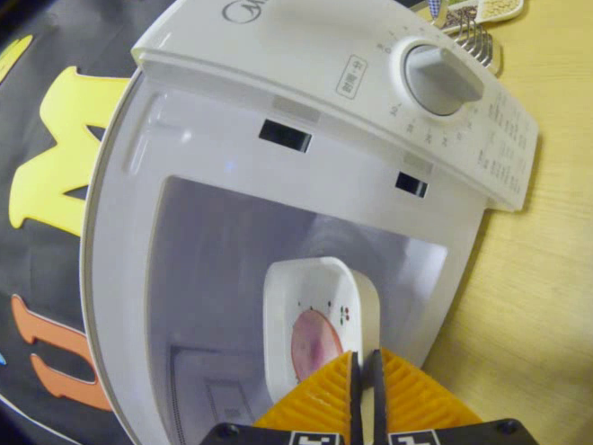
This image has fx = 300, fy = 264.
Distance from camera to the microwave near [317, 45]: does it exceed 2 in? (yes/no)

yes

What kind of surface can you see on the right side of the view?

A light, yellowish wood-look surface

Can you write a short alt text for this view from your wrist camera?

An orange-fingered gripper holds a white dish at the opening of a white microwave.

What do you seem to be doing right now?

I seem to be putting a white dish into a microwave or taking it out.

